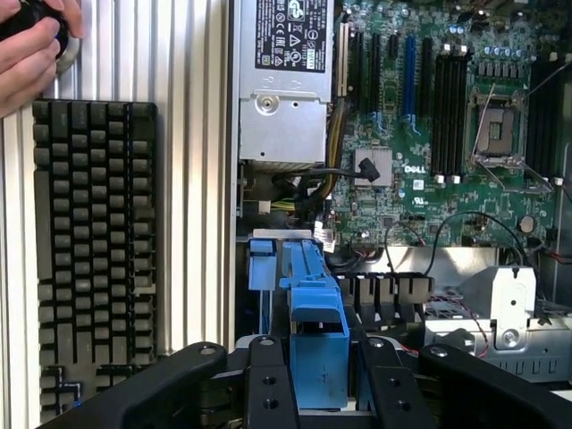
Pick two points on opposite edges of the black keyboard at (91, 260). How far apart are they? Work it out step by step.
Real span ≈ 12.1 cm
Endpoints: (37, 260), (155, 260)
Span in the image = 155 − 37 = 118 px
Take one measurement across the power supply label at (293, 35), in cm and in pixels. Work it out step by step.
Real span ≈ 4.9 cm
Endpoints: (256, 34), (325, 36)
Span in the image = √((325 − 256)² + (36 − 34)²) = 69 px
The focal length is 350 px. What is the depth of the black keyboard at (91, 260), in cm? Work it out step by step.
Distance = focal length × real span ÷ span in the image = 350 × 12.1 ÷ 118 = 35.9 cm
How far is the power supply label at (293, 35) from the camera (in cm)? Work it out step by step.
Distance = focal length × real span ÷ span in the image = 350 × 4.9 ÷ 69 = 24.9 cm
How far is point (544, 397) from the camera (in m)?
0.083
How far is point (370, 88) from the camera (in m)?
0.407
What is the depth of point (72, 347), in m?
0.384
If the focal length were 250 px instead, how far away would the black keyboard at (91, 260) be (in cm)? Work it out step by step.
Distance = focal length × real span ÷ span in the image = 250 × 12.1 ÷ 118 = 25.6 cm
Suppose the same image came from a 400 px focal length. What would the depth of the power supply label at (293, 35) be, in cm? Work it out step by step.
Distance = focal length × real span ÷ span in the image = 400 × 4.9 ÷ 69 = 28.4 cm
